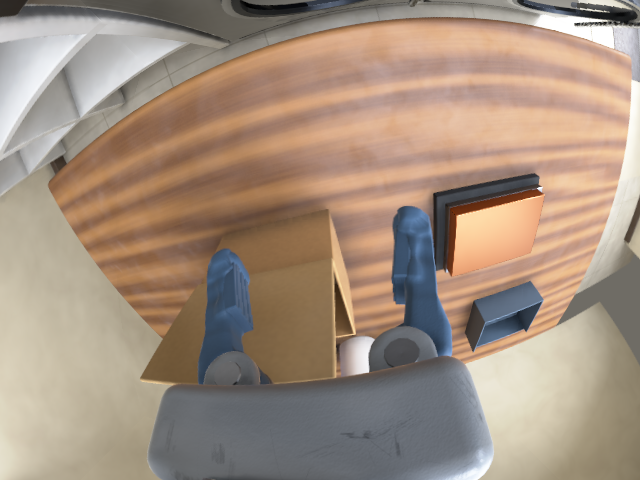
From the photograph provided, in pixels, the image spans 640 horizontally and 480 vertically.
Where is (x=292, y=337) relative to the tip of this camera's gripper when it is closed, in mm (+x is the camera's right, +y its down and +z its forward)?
(-16, 60, 36)

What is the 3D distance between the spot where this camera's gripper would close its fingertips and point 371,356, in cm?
6.9

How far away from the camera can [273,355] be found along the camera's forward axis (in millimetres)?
148

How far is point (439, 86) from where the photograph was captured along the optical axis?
0.760 ft

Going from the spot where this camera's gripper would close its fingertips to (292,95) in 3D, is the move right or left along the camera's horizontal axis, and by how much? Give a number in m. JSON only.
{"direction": "left", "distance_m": 0.027}

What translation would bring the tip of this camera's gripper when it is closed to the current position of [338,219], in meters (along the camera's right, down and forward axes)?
(0.026, -0.029, 0.209)

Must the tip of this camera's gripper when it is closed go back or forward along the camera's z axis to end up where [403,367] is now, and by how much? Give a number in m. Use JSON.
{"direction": "back", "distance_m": 0.078}

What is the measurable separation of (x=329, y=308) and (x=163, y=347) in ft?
0.459

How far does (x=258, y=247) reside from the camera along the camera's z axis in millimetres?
292

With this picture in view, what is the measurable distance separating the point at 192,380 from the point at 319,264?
0.143 metres

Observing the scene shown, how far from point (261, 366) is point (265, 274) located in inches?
4.35

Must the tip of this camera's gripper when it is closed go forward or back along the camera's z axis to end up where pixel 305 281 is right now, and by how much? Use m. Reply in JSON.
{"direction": "forward", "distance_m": 0.091}

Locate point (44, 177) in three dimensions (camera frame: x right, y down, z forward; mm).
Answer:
(-1604, -364, 870)

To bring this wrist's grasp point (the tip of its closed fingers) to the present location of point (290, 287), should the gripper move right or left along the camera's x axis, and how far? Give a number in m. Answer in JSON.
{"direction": "left", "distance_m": 0.022}

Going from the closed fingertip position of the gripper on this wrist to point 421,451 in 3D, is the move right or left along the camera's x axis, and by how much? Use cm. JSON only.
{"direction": "right", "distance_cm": 1.8}

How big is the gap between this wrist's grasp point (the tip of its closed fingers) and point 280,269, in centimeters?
12.7

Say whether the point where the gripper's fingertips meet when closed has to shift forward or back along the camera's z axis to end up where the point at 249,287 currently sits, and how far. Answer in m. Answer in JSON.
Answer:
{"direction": "forward", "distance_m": 0.104}

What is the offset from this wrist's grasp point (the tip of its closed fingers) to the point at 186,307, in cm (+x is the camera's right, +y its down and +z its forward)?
(-12.6, 6.2, 9.8)

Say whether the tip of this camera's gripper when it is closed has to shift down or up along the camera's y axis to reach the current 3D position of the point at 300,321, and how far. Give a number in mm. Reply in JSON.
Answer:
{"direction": "down", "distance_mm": 53}

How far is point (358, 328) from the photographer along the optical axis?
472mm
